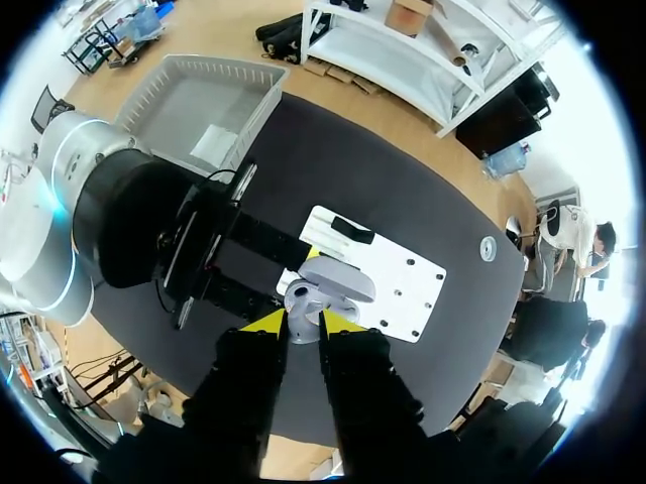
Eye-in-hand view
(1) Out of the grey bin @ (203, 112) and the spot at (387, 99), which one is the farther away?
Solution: The spot at (387, 99)
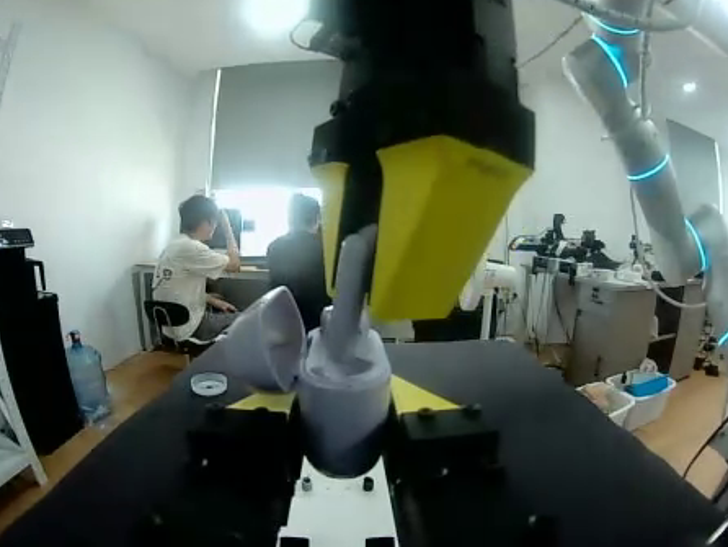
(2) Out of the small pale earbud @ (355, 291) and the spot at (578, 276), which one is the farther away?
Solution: The spot at (578, 276)
